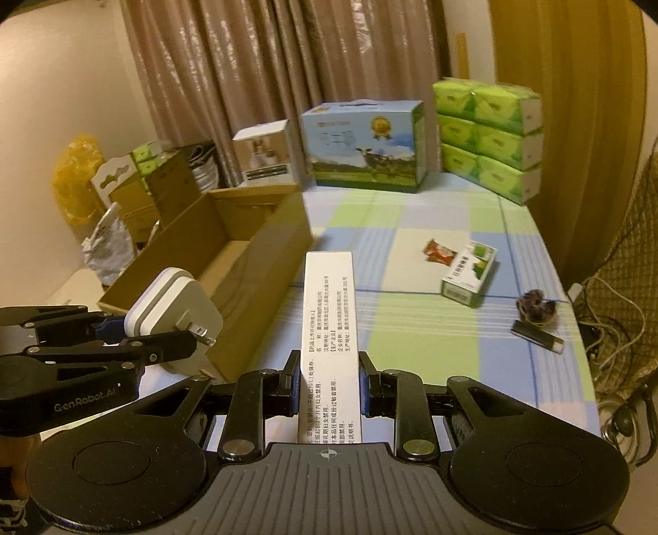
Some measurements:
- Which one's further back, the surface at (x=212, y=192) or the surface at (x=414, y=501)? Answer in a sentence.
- Of the surface at (x=212, y=192) and the surface at (x=414, y=501), the one farther from the camera is the surface at (x=212, y=192).
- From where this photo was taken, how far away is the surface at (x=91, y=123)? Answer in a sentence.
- The surface at (x=91, y=123) appears at a camera distance of 125.8 cm.
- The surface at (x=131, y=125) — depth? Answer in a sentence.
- In this image, the depth of the surface at (x=131, y=125) is roughly 156.6 cm.
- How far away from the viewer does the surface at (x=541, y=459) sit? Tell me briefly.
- The surface at (x=541, y=459) is at a depth of 4.5 cm.
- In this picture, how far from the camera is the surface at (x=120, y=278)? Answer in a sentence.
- The range from the camera to the surface at (x=120, y=278) is 40.4 cm.
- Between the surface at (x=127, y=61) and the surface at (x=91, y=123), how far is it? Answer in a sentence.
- The Euclidean distance from the surface at (x=91, y=123) to the surface at (x=127, y=61) measures 54.4 cm.
